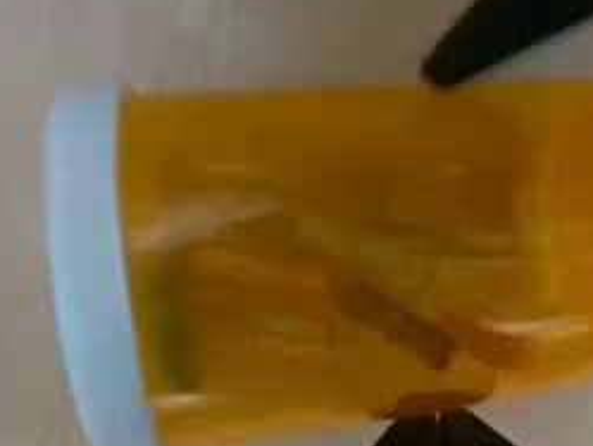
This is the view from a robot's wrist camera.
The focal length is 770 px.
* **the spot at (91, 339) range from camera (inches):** 3.3
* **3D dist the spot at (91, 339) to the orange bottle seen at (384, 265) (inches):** 1.3
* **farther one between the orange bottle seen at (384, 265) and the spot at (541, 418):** spot at (541, 418)
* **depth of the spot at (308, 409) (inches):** 3.6
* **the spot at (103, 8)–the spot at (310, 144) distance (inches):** 1.6
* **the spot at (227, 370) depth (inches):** 3.5
